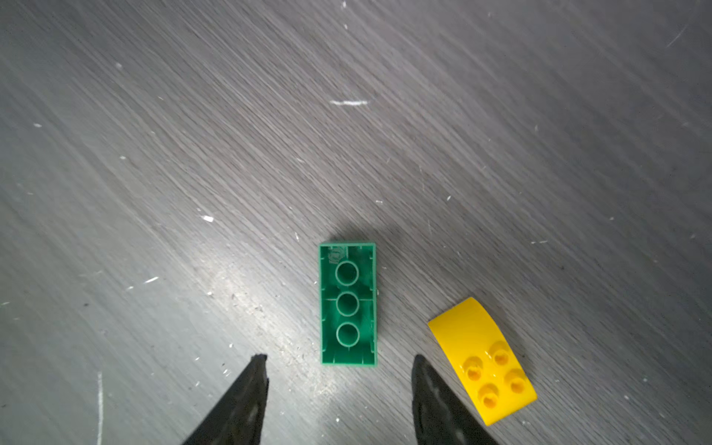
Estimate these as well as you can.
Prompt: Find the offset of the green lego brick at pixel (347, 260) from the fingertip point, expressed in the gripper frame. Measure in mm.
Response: 0 mm to the right / 8 mm up / 55 mm forward

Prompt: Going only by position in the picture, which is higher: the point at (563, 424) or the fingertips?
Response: the fingertips

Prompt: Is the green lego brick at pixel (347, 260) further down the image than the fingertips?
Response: no

